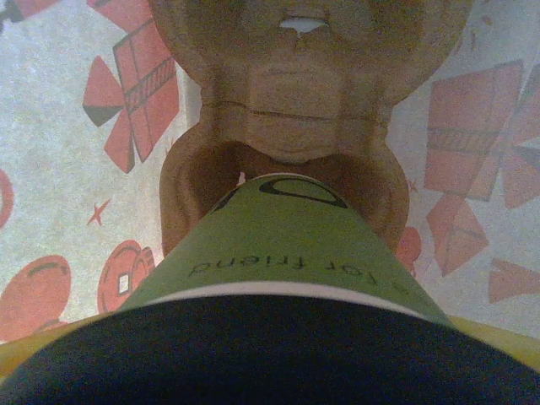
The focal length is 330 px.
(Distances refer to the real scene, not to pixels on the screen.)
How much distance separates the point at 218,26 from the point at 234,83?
0.079ft

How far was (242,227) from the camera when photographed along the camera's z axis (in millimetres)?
91

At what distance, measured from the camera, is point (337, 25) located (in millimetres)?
146

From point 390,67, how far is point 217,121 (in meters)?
0.075

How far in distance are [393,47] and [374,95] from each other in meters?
0.020

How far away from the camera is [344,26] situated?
0.145 meters

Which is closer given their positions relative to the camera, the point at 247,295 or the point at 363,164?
the point at 247,295

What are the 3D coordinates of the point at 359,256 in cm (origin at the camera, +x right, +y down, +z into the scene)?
(2.3, 1.3, 8.1)

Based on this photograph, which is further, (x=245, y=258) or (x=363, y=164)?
(x=363, y=164)

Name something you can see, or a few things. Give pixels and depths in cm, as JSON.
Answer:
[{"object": "brown carrier", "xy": [294, 84], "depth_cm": 13.5}, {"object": "coffee", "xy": [287, 240], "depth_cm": 8.3}]

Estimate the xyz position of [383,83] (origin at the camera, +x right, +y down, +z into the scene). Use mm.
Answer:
(49, -50, 137)

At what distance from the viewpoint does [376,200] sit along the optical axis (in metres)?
0.157

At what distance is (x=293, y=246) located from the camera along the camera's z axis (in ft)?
0.263

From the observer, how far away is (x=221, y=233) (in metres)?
0.089

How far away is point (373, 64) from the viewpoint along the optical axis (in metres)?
0.136

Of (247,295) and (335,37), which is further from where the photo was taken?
(335,37)

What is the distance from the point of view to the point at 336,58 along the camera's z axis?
0.452ft
